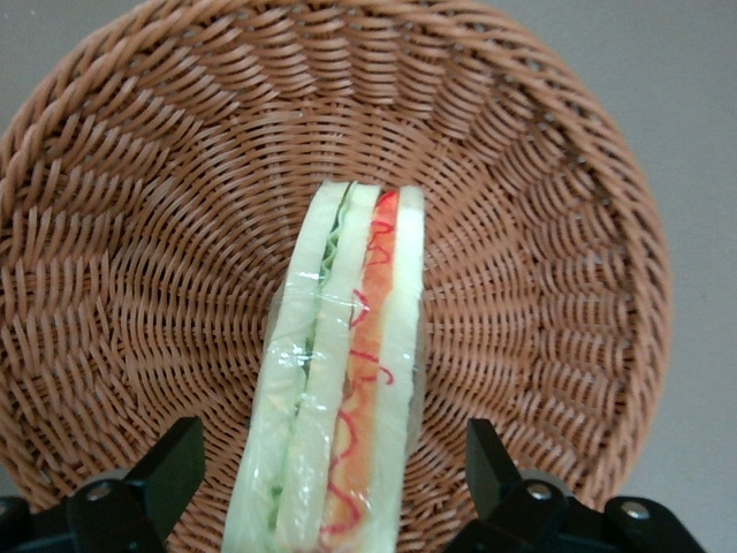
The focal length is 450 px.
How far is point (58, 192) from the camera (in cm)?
18.7
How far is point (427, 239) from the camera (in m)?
0.216
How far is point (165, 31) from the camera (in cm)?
16.2
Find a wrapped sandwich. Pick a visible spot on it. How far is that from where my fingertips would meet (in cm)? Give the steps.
Where the fingertips would meet: at (338, 425), depth ≈ 16.3 cm
Wrapped sandwich: at (346, 392), depth ≈ 14.2 cm
Ahead = object depth − fingertip depth = 14.2 − 16.3 = -2.1 cm
Right of the fingertips ≈ 0.4 cm
Down from the fingertips ≈ -1.8 cm
Distance = √(ahead² + right² + down²) = √((-2.1)² + 0.4² + (-1.8)²) = 2.8 cm
